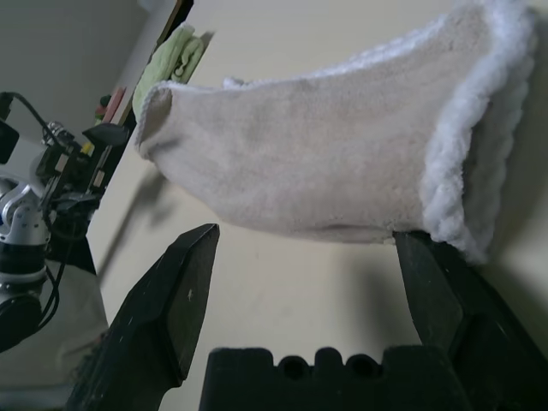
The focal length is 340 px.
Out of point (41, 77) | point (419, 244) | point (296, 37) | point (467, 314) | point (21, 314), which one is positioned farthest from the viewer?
point (41, 77)

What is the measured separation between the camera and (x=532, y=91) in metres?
0.117

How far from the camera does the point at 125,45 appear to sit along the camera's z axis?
215.2 cm

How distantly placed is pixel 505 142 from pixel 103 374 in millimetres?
128

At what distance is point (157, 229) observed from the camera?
342 millimetres

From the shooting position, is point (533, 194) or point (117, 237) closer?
point (533, 194)

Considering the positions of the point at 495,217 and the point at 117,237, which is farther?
the point at 117,237

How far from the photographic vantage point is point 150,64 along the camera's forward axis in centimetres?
57.2

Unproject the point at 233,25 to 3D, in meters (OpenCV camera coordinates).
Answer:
(-0.049, -0.246, 0.447)

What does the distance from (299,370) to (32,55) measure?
8.286 ft

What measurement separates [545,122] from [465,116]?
3.8 centimetres

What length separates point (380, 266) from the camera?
13.5cm

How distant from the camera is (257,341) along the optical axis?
17.0 cm

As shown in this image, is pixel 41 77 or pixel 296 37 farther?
pixel 41 77

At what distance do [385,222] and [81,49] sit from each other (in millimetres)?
2488

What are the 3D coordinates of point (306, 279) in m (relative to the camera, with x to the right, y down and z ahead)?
(0.017, 0.034, 0.162)

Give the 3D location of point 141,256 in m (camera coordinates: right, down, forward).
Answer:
(-0.131, 0.049, 0.346)

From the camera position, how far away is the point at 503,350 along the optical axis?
6.9 cm

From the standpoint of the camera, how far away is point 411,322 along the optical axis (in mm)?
117

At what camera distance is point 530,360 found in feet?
0.209

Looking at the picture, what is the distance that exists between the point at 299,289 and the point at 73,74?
2.450 metres

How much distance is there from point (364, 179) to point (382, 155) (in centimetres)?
1.0

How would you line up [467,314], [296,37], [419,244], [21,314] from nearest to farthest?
[467,314], [419,244], [296,37], [21,314]
